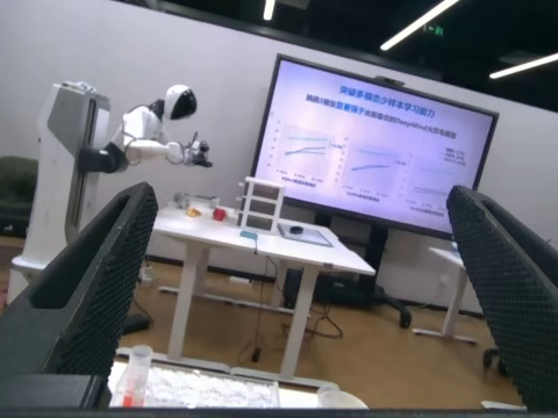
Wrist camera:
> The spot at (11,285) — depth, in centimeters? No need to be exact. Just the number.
209
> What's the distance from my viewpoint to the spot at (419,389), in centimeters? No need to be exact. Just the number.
224
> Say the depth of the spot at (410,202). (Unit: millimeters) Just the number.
3238
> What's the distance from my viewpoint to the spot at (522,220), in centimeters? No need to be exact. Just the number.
360
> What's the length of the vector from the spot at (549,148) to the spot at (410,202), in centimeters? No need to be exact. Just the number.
154
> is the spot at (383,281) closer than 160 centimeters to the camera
Nope.
